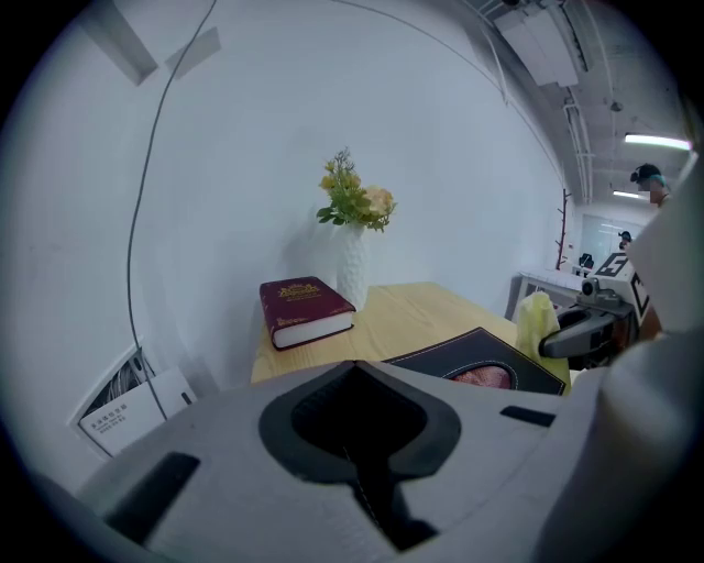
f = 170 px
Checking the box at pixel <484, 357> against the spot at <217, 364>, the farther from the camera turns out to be the spot at <217, 364>.
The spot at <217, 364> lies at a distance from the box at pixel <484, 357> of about 28.0 in.
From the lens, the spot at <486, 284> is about 31.9 in away.
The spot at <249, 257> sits 16.3 in from the camera.
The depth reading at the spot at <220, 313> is 16.5 in.
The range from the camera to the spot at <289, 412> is 1.9 in.
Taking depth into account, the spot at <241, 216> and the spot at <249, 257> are 4.5 in apart.
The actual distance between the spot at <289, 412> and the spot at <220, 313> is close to 20.9 in.
